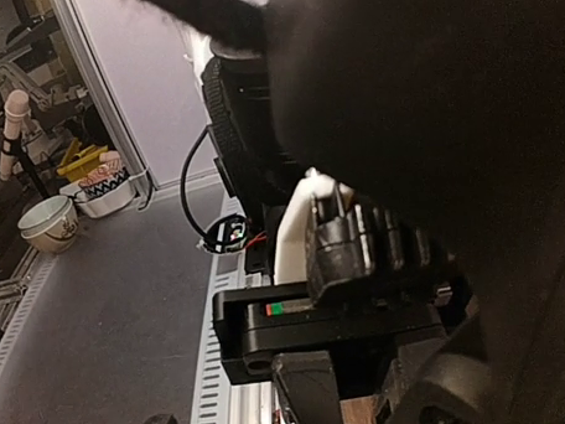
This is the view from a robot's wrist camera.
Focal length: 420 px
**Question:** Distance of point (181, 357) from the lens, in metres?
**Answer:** Approximately 0.427 metres

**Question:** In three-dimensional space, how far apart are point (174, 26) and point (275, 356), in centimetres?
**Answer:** Approximately 62.6 centimetres

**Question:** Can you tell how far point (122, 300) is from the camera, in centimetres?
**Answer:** Approximately 53.9 centimetres

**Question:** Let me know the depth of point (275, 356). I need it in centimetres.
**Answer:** Approximately 13.3 centimetres

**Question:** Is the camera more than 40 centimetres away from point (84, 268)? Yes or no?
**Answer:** Yes

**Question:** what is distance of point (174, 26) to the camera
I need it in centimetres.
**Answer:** Approximately 62.4 centimetres

